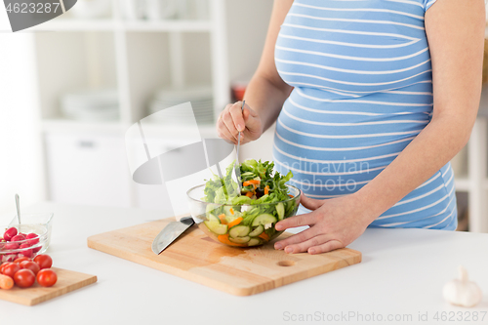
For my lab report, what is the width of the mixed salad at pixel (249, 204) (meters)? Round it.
0.20 m or so.
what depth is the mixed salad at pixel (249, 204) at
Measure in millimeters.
It's about 1586 mm away.
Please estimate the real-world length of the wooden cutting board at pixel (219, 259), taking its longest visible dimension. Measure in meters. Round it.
0.52 m, roughly.
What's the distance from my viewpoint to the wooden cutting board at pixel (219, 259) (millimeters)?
1598 mm from the camera.
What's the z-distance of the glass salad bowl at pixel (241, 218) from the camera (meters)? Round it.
Close to 1.59 m.
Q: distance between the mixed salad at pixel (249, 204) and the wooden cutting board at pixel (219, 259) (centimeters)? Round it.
Close to 12 cm.
